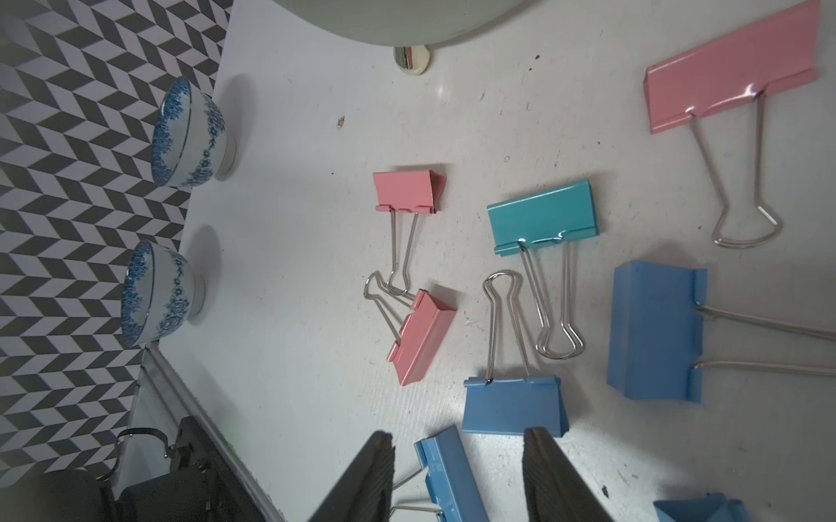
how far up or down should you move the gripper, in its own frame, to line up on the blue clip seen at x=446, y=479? 0.068 m down
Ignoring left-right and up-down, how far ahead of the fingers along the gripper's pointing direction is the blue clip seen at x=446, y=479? 0.027 m
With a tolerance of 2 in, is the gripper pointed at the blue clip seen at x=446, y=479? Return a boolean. false
